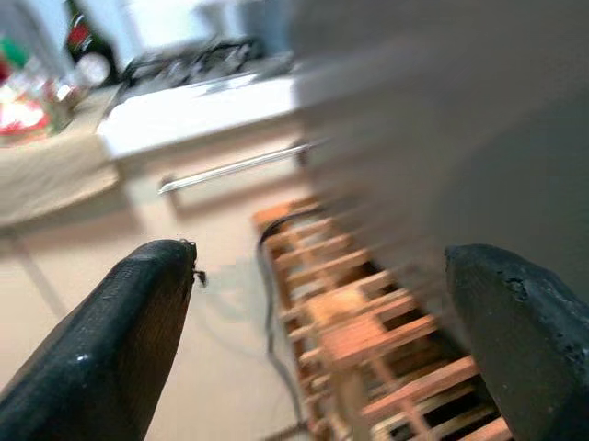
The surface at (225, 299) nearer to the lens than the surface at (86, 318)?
Nope
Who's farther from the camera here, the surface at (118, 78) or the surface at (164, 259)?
The surface at (118, 78)
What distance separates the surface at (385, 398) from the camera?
10.7 inches
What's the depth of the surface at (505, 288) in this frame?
2.9 inches
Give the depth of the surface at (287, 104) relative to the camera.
19.1 inches
